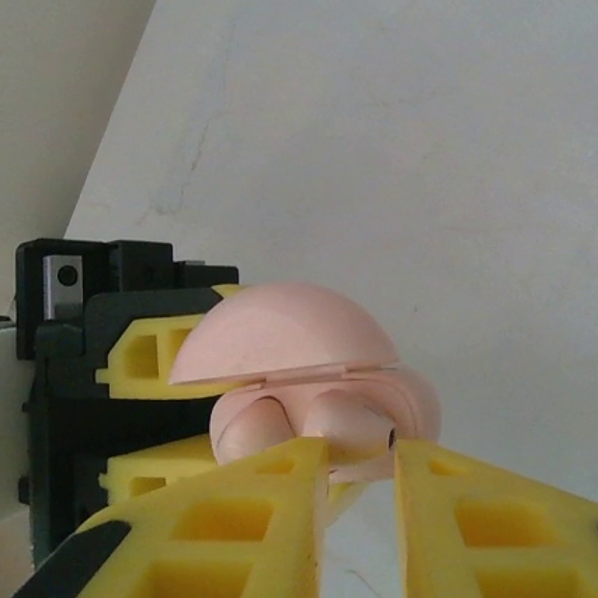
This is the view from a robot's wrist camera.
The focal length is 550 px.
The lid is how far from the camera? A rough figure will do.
4 inches.
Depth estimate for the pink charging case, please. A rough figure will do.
4 inches.
